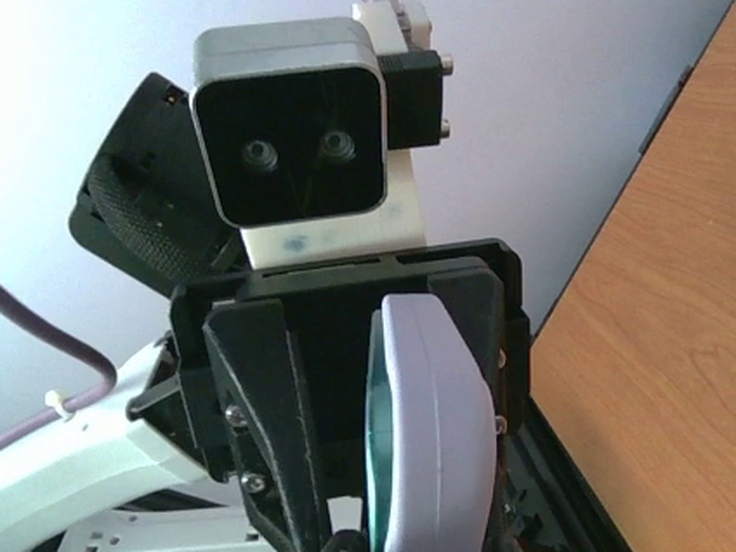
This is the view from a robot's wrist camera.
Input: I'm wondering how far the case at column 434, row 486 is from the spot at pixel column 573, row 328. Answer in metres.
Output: 0.525 m.
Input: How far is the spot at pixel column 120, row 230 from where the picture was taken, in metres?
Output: 0.258 m.
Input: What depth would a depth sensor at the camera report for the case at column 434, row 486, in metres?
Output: 0.072 m.
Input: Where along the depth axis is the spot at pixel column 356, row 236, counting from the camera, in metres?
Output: 0.192 m.
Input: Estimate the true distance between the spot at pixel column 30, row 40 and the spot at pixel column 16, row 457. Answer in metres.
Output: 0.369 m.
